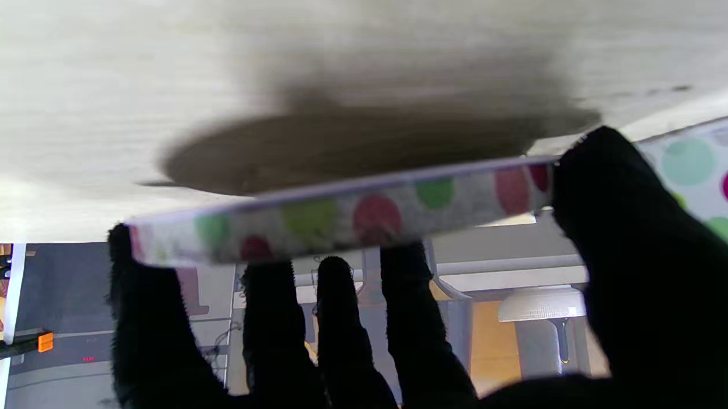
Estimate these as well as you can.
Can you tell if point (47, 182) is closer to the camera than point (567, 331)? yes
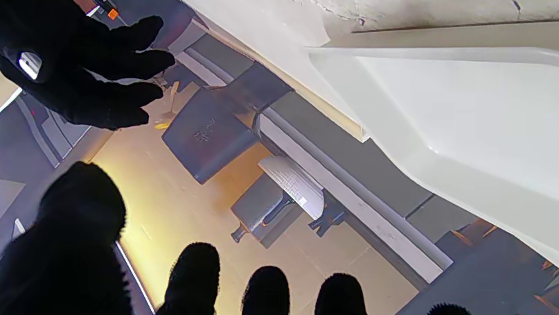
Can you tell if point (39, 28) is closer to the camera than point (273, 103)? yes
